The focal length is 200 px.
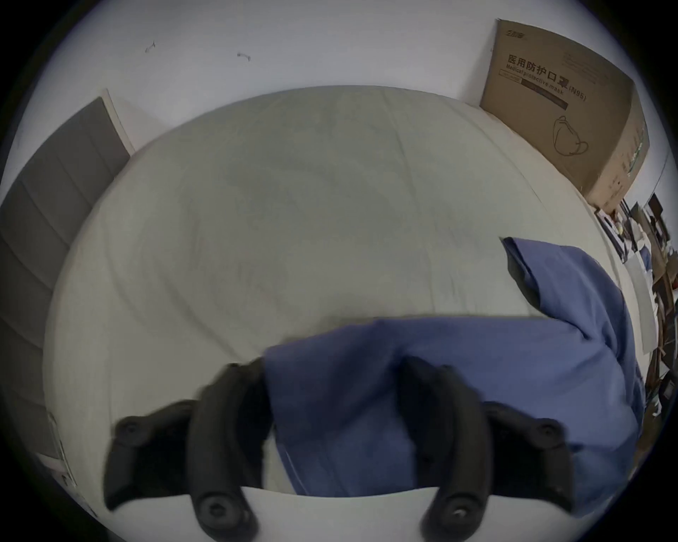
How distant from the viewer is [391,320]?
0.110 m

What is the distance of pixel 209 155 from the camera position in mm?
226

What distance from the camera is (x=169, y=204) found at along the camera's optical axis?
0.566ft

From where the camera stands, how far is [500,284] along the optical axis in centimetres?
11.9

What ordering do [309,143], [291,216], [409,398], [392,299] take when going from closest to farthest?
[409,398] < [392,299] < [291,216] < [309,143]

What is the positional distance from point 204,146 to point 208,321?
0.323 m

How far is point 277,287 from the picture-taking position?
0.396 feet

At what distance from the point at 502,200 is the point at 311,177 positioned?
211 millimetres

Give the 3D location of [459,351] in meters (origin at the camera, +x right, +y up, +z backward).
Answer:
(0.073, -0.049, -0.102)

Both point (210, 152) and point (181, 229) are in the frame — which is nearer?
point (181, 229)

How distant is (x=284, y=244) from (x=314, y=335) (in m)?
0.067

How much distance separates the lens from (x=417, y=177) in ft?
0.582

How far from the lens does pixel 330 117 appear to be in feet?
0.881

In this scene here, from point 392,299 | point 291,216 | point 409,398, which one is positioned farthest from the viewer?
point 291,216

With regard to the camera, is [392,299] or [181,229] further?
[181,229]

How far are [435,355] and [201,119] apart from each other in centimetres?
75.6

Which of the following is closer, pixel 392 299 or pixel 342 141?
pixel 392 299

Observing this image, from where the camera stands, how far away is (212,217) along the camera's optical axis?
0.508 feet

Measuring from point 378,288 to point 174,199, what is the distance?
0.247 metres

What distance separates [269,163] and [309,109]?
0.223m

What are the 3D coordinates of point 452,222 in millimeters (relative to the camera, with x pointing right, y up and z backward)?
(94, 41, -147)

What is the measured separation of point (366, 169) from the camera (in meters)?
0.181

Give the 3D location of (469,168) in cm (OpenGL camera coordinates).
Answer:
(16.4, 13.1, -19.6)
